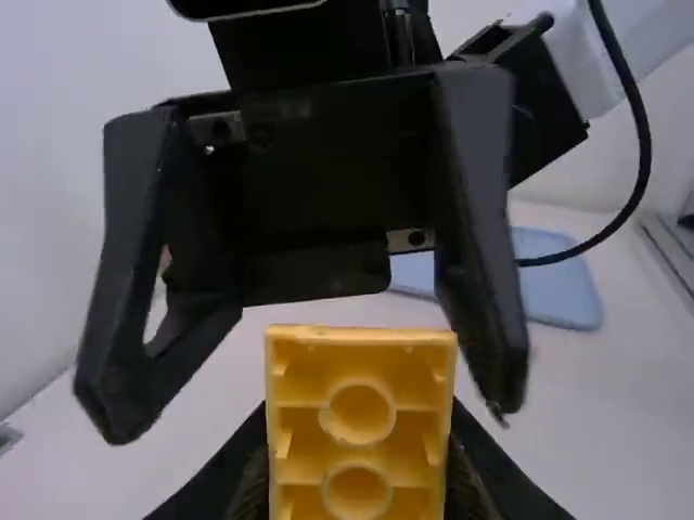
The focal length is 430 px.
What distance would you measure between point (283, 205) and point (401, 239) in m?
0.042

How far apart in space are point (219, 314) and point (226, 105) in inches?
2.46

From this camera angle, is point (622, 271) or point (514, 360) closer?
point (514, 360)

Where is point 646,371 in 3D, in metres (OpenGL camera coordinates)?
(0.323, -0.119, -0.466)

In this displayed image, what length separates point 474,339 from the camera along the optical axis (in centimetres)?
7.9

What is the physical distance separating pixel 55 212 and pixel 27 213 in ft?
0.086

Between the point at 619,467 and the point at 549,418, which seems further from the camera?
the point at 549,418

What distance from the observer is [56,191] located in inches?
15.85

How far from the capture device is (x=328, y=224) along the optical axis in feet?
0.456

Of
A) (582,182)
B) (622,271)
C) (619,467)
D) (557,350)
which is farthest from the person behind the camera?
(582,182)

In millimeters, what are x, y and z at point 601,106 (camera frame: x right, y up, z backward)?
(116, 75, -199)

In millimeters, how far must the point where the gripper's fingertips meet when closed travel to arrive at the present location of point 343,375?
30

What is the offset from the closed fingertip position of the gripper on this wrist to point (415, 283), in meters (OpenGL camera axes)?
(0.082, 0.008, -0.493)

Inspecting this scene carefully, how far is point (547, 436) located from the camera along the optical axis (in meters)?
0.383

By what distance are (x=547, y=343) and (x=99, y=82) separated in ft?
1.861

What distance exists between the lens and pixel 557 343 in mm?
501

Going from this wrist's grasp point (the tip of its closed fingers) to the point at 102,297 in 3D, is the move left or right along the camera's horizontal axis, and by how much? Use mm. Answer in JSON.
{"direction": "left", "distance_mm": 44}

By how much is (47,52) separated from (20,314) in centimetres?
23.9

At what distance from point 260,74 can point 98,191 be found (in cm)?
39.3

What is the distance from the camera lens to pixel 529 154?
0.205 meters

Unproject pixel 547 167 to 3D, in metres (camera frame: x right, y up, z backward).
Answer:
(0.397, 0.202, -0.877)

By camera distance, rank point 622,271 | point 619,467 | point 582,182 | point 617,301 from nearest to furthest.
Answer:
point 619,467
point 617,301
point 622,271
point 582,182

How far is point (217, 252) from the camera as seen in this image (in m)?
0.126

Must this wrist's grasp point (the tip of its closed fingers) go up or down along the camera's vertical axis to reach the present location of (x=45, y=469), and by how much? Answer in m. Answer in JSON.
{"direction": "down", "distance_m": 0.129}

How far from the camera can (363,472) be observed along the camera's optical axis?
0.071 m

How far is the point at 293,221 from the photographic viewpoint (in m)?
0.137

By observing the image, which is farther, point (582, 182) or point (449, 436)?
point (582, 182)
